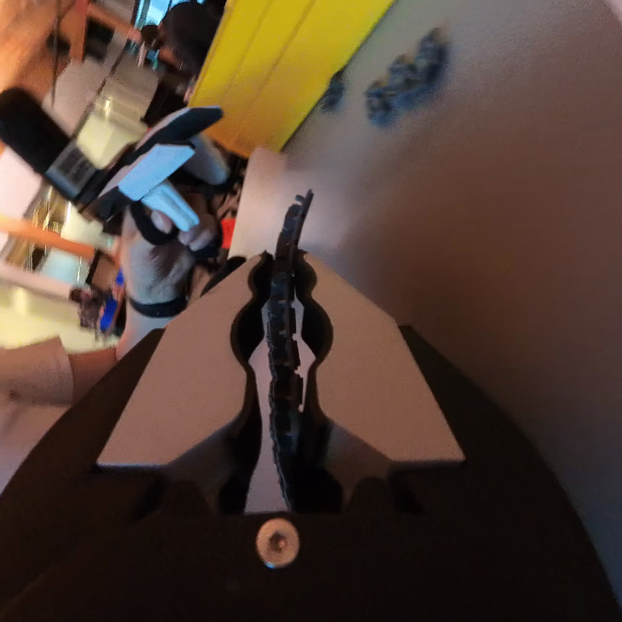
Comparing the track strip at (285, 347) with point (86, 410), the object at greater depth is the track strip at (285, 347).
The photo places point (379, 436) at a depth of 71 mm.
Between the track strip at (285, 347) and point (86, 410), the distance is 66 mm.
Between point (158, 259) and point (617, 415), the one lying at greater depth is point (158, 259).
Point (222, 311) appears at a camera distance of 100 mm.
